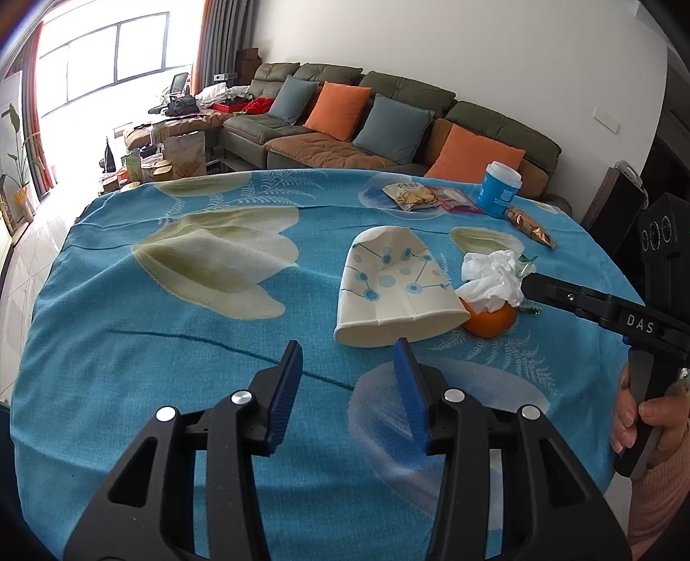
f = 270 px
(1) From the camera's viewpoint, is the spot at pixel (x=189, y=227) closer in than the spot at pixel (x=236, y=360)?
Solution: no
(2) Camera-to-tipped paper cup at pixel (x=397, y=294) range? Give it in mm.
Solution: 163mm
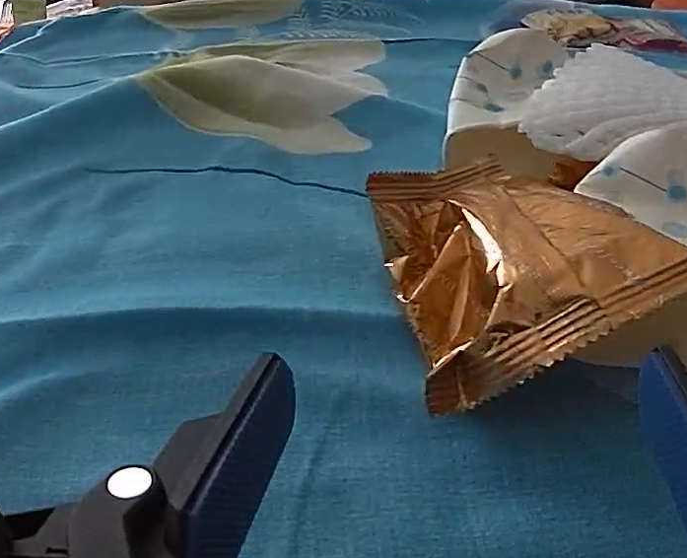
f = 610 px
(3) From the camera's viewpoint, is the crumpled gold foil wrapper at pixel (x=519, y=291) closer in than the blue floral cloth at pixel (x=86, y=197)?
Solution: yes
(4) Camera-to-spot at pixel (x=439, y=165) range? Give it in mm.
Solution: 262mm
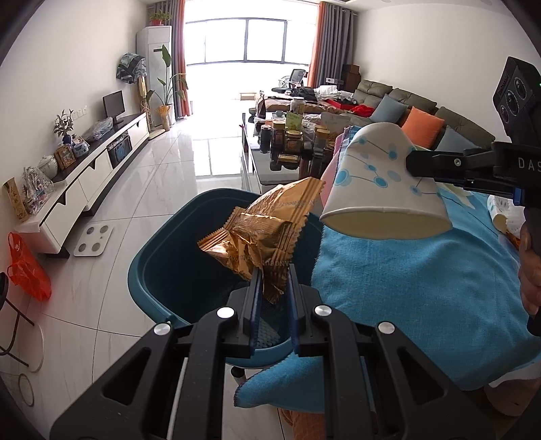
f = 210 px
(5) From the camera's viewpoint, is the spot at pixel (x=110, y=328) closer in than the spot at pixel (x=366, y=76)?
Solution: yes
(6) Camera-to-spot at pixel (x=185, y=274) range? Give it in mm.
Solution: 259mm
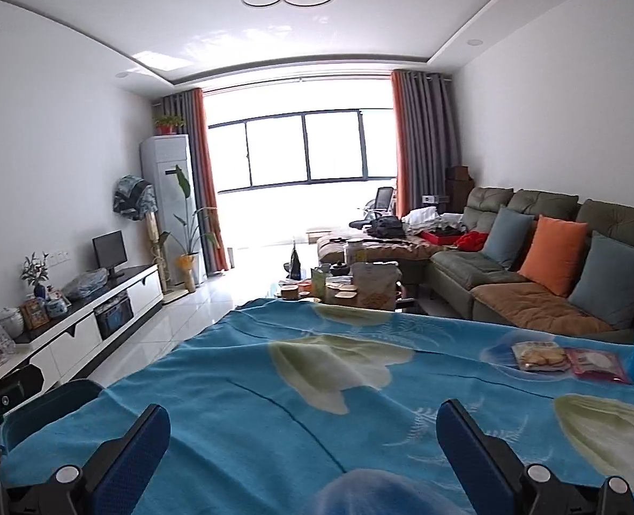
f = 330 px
(7) From the camera's viewpoint, is the grey sofa at pixel (x=464, y=271) closer in than the blue flowered cloth at pixel (x=245, y=416)?
Solution: no
(8) Camera-to-biscuit packet at pixel (x=538, y=355) range? Give it in mm.
Solution: 288mm
